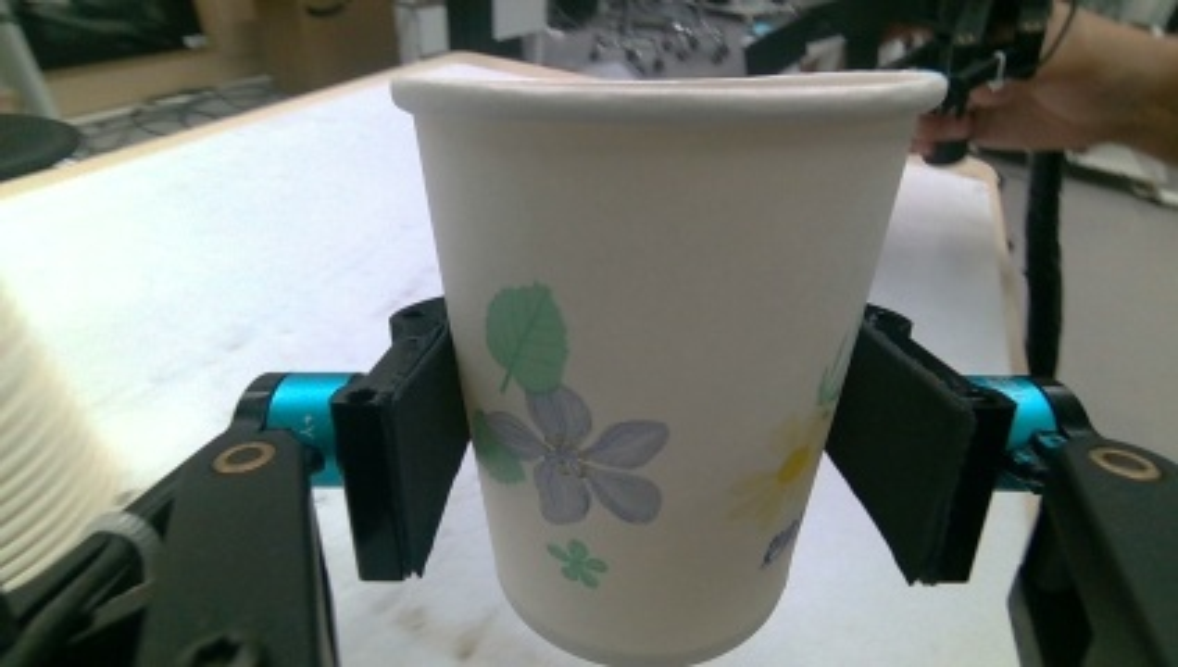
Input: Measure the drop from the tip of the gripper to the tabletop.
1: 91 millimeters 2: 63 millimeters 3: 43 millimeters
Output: 1
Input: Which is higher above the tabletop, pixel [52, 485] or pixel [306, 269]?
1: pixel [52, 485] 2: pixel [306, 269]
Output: 1
